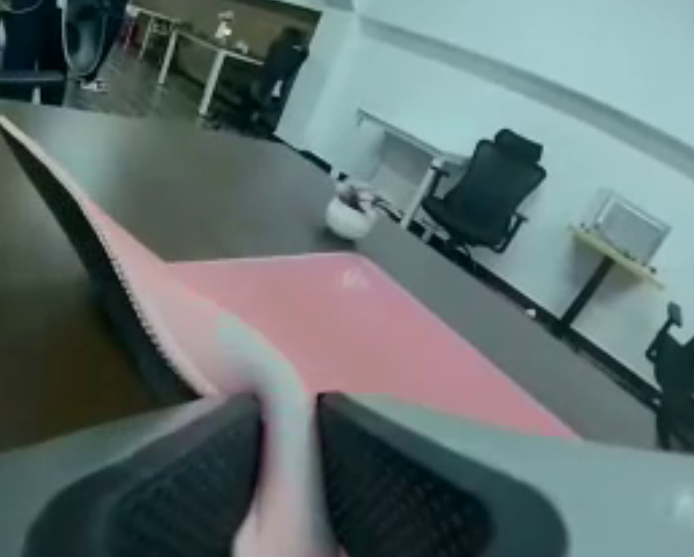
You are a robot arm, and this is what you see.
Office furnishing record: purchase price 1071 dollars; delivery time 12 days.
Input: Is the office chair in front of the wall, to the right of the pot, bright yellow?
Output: No, it is black.
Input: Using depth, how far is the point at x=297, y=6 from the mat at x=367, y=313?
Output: approx. 13.2 ft
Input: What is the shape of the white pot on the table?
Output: The white pot is rounded, similar to a bowl.
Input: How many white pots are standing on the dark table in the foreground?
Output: There is one white pot on the table.
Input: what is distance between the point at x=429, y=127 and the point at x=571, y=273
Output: approx. 4.8 ft
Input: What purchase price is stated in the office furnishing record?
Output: The stated purchase price is 1071 dollars.
